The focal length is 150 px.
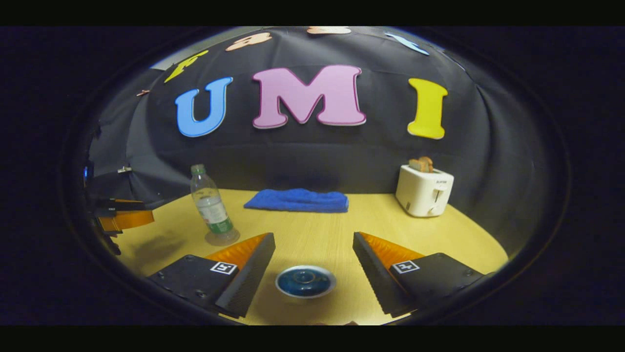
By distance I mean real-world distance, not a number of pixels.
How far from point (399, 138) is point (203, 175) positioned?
570 mm

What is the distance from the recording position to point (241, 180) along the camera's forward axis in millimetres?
563

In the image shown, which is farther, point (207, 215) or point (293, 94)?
point (293, 94)

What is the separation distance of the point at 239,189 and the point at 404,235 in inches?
25.83

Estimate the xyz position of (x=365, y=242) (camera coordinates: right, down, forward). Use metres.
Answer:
(0.048, 0.056, 0.119)

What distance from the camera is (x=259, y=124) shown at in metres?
0.42

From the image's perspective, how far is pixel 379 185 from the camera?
1.705 ft

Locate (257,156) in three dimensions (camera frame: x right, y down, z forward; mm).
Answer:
(-199, -128, 493)

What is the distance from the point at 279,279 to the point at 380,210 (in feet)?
1.23

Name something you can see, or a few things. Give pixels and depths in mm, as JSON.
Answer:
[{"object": "wooden table", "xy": [302, 230], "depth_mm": 358}]

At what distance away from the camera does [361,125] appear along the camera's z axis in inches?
15.91

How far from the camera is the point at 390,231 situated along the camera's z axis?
1.055 ft

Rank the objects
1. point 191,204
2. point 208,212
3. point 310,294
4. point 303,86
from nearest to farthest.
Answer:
1. point 310,294
2. point 208,212
3. point 303,86
4. point 191,204

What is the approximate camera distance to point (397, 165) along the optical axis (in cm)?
46.9

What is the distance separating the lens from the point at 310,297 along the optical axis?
147 millimetres

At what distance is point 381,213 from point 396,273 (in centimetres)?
38.7

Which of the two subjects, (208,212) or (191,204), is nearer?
(208,212)

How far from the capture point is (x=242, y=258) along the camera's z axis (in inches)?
3.48
